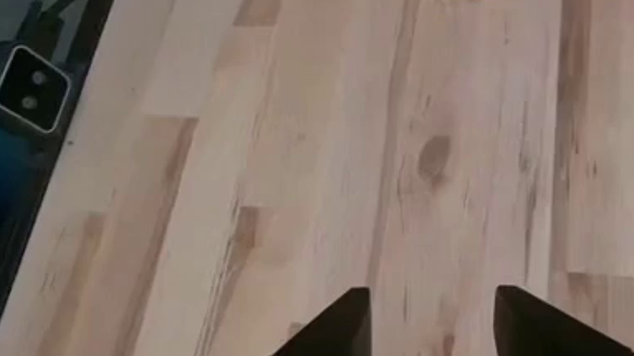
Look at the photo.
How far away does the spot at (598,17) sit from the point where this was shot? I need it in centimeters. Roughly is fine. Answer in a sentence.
The distance from the camera to the spot at (598,17) is 31 centimeters.
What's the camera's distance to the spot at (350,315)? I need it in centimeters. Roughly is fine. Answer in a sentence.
Measured from the camera, the spot at (350,315) is 9 centimeters away.
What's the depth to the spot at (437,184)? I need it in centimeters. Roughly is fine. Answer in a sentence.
The distance from the camera to the spot at (437,184) is 30 centimeters.
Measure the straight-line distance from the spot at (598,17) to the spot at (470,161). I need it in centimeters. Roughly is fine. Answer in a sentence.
As the crow flies, the spot at (598,17) to the spot at (470,161) is 12 centimeters.
